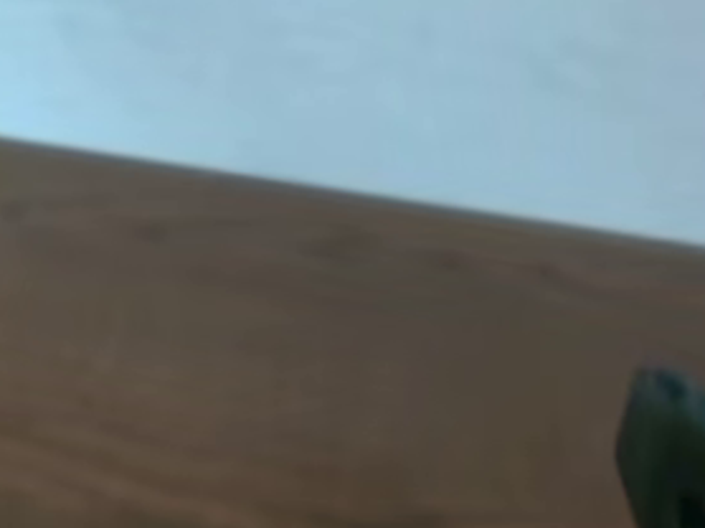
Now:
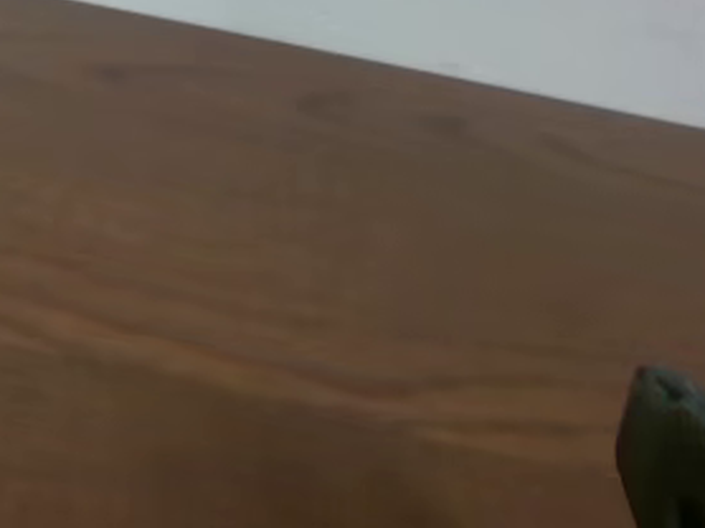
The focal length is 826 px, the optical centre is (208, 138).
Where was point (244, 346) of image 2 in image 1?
[271, 496]
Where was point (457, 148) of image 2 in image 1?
[456, 283]
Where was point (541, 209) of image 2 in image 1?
[530, 341]
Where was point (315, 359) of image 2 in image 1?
[330, 505]
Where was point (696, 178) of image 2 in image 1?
[676, 297]
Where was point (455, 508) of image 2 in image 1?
out of view
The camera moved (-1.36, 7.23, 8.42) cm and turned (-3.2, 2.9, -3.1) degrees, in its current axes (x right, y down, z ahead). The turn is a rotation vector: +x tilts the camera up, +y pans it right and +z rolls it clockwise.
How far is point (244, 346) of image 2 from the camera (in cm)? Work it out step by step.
In image 1: (271, 496)
Lens distortion: small
With the camera's turn undone = (271, 496) rotated by (3.2, -2.9, 3.1) degrees = (210, 443)
Shift in y = 443 - 346 = 97 px
Pixels from centre = 443 - 138 = 305 px
Depth = (focal length * move down - pixels from centre * move ahead) / shift = (826 * 7.23 - 305 * 8.42) / 97 = (5971.98 - 2568.1) / 97 = 3403.88 / 97 = 35.1 cm
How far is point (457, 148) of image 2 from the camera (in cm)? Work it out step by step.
In image 1: (456, 283)
Lens distortion: small
With the camera's turn undone = (456, 283) rotated by (3.2, -2.9, 3.1) degrees = (402, 246)
Shift in y = 246 - 148 = 98 px
Pixels from centre = 246 - 138 = 108 px
Depth = (focal length * move down - pixels from centre * move ahead) / shift = (826 * 7.23 - 108 * 8.42) / 98 = (5971.98 - 909.36) / 98 = 5062.62 / 98 = 51.7 cm
